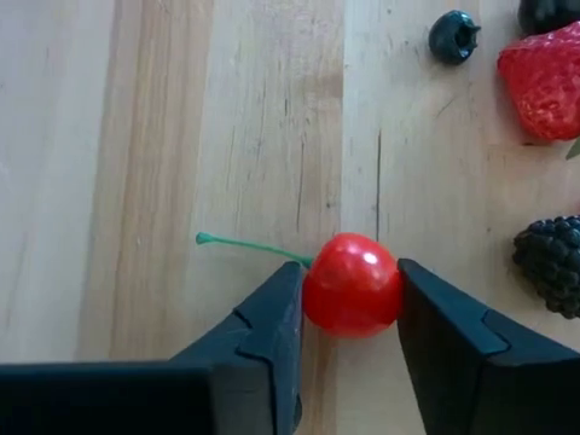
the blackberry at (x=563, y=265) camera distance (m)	0.09
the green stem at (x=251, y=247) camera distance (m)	0.11
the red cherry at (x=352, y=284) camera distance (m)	0.09
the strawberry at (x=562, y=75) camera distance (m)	0.10
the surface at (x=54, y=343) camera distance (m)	0.11
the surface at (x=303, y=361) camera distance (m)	0.11
